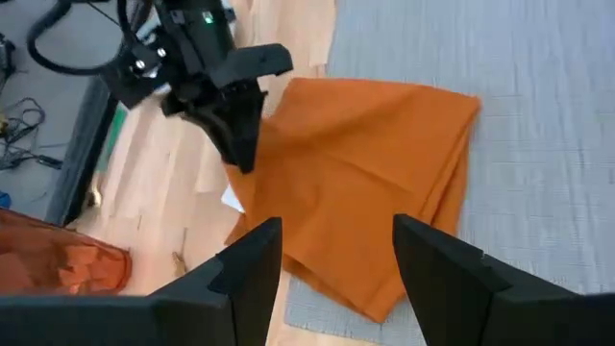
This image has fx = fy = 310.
Is the gripper's aim off the napkin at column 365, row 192 by no more than 4.1 cm? Reply YES or NO.
NO.

How far away along the pointing direction is the napkin from the gripper fingertips (cm)?
20.4

